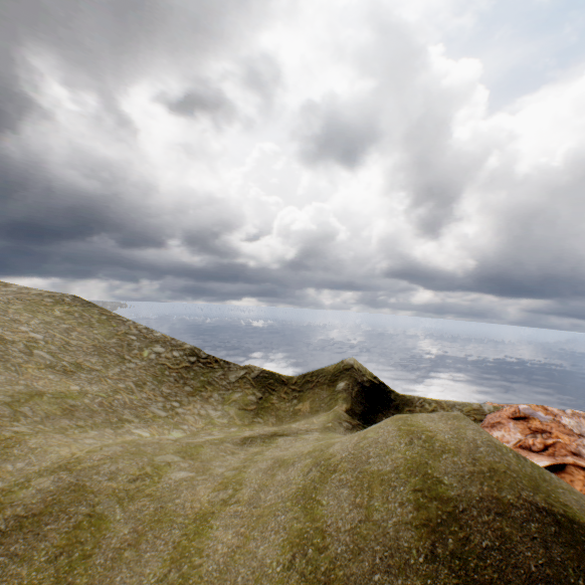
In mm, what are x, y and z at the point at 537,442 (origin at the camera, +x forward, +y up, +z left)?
(19223, -9369, -15108)

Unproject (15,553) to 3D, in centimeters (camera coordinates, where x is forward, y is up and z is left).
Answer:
(823, -665, 700)

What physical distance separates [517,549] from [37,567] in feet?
36.6

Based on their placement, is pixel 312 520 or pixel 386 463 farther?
pixel 386 463

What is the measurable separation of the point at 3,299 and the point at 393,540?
117ft

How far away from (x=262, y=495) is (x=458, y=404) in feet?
83.2

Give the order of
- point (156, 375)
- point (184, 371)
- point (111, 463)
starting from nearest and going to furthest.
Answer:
1. point (111, 463)
2. point (156, 375)
3. point (184, 371)

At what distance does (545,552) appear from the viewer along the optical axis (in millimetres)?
6388

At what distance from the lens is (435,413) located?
1161 cm

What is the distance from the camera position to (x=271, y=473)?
37.6ft

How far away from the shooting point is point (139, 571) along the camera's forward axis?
7.95 meters

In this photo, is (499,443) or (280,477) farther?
(280,477)

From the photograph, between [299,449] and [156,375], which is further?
[156,375]

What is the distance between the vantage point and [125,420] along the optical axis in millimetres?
19621

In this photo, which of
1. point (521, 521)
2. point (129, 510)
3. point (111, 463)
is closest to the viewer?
point (521, 521)

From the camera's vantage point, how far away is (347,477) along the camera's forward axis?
29.7 ft

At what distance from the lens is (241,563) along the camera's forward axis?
25.1 ft

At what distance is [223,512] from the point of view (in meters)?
9.66

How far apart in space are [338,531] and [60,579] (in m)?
6.79

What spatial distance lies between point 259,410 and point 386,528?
2204cm

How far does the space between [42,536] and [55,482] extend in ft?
6.40

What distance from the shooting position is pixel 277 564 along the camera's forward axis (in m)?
7.21

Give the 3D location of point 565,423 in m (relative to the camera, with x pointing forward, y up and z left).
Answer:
(23.28, -9.93, -20.43)
